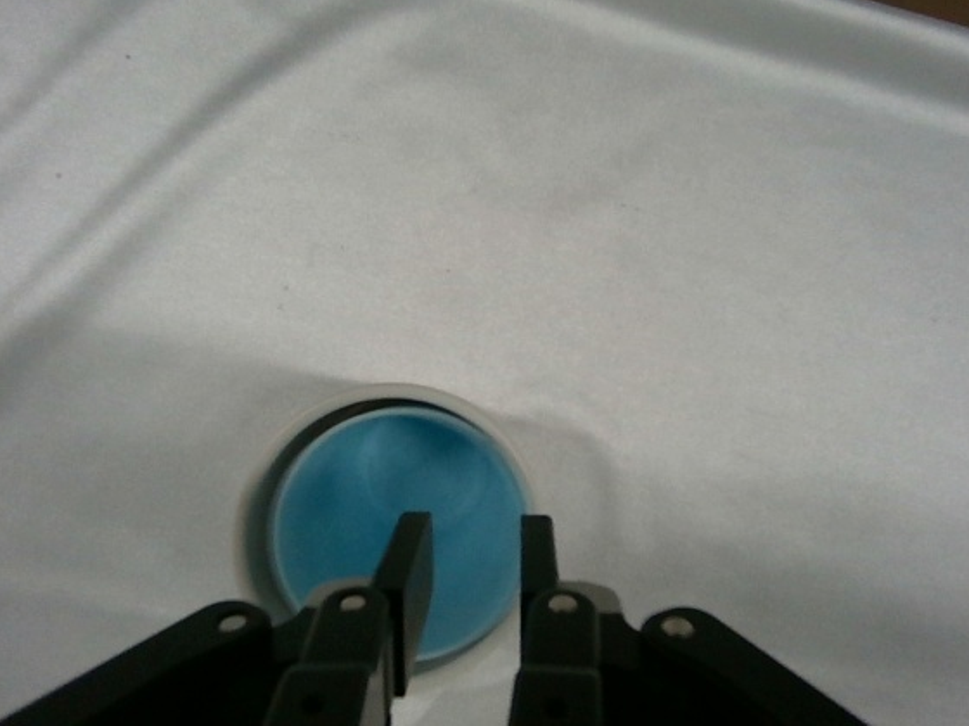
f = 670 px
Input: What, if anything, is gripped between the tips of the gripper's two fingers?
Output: nothing visible
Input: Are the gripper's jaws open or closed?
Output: The gripper's jaws are open, with a gap between them.
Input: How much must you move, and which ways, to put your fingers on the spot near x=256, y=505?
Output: left 3 inches; up 0 inches; forward 1 inch
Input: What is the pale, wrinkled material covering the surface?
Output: a cloth
